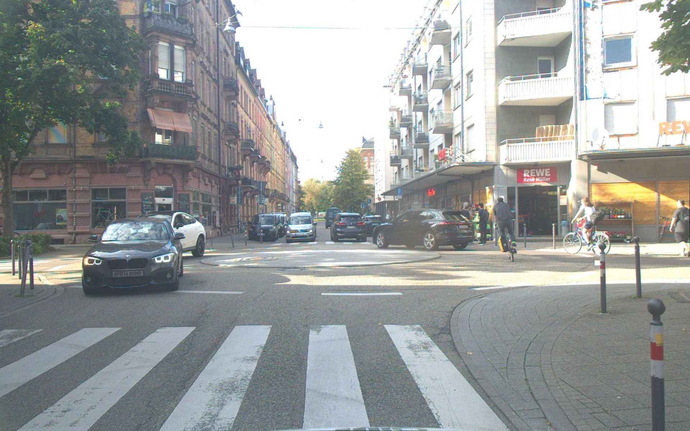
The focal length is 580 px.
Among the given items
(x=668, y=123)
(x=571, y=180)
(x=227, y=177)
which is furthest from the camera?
(x=227, y=177)

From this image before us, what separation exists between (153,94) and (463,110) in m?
17.1

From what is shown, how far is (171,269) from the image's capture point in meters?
11.2

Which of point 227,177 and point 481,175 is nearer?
point 481,175

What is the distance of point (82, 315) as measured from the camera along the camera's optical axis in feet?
28.6

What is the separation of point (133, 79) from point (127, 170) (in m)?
6.53

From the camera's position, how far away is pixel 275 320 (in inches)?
319

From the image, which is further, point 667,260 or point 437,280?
point 667,260

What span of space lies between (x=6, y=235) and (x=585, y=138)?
2688 centimetres

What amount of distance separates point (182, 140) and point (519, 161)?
63.5 ft

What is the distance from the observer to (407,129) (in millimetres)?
52879

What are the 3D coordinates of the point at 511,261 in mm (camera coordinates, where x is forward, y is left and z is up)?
(16709, -4637, -1353)

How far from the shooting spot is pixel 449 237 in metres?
22.1

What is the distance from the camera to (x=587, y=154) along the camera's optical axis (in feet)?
79.1

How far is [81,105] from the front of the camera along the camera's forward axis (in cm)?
2793

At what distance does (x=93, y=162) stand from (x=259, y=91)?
45301 mm

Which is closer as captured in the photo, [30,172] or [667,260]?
[667,260]

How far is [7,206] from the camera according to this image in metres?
27.2

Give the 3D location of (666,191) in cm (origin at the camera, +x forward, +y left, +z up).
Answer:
(2439, -1327, 81)

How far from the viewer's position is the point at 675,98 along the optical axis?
80.1 feet

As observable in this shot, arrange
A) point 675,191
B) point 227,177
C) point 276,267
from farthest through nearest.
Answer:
point 227,177
point 675,191
point 276,267

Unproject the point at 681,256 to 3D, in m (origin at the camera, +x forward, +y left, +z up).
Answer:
(17.73, -10.12, -1.28)

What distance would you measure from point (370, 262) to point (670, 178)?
50.4ft
